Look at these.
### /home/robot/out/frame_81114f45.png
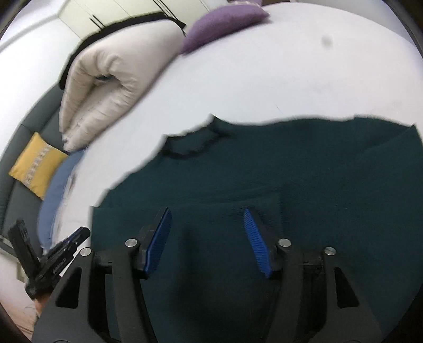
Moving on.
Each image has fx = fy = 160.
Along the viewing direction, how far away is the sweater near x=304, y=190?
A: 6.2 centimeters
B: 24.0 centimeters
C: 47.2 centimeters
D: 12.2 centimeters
D: 12.2 centimeters

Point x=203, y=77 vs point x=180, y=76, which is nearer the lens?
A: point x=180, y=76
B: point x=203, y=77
B: point x=203, y=77

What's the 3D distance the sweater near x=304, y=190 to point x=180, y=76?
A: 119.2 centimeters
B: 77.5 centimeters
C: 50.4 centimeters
C: 50.4 centimeters

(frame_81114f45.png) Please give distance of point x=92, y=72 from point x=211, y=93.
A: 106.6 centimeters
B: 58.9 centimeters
B: 58.9 centimeters

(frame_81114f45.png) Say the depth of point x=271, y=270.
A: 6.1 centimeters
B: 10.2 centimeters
A: 6.1 centimeters

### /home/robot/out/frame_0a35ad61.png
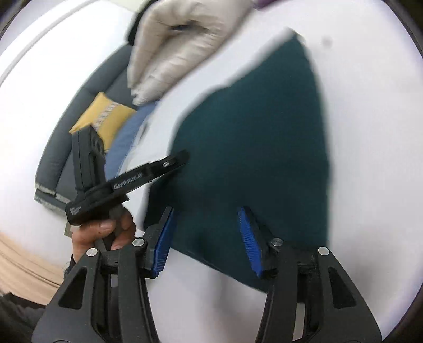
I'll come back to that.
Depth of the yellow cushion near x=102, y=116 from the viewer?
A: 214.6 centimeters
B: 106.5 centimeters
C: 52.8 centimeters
B: 106.5 centimeters

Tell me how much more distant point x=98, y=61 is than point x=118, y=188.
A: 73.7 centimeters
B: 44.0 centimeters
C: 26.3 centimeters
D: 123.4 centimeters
D: 123.4 centimeters

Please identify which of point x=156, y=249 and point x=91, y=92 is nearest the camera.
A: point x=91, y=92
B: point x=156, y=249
B: point x=156, y=249

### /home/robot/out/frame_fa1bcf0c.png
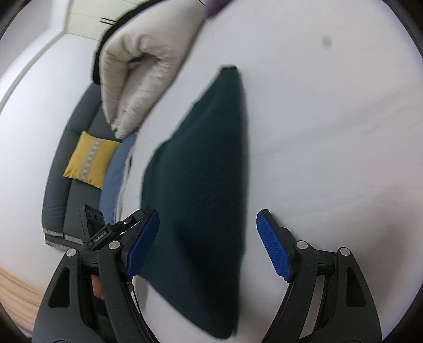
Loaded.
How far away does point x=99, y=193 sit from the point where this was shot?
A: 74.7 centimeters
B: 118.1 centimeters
B: 118.1 centimeters

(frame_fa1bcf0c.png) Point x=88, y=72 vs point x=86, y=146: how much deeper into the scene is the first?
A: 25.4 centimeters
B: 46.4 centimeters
B: 46.4 centimeters

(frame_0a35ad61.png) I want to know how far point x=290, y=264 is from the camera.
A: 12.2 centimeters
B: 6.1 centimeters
B: 6.1 centimeters

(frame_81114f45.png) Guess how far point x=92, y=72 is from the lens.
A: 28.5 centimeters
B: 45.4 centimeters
B: 45.4 centimeters

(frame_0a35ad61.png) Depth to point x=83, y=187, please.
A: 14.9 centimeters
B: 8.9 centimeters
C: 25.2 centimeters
A: 14.9 centimeters

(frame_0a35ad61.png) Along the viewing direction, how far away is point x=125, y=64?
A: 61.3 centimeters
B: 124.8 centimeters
B: 124.8 centimeters

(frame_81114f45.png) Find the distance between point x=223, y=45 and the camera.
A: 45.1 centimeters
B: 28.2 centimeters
A: 45.1 centimeters

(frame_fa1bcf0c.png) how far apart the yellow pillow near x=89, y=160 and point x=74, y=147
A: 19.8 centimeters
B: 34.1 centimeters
B: 34.1 centimeters

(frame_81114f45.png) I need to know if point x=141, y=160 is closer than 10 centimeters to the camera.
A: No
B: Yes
A: No

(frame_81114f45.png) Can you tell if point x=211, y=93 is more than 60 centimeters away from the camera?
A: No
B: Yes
A: No

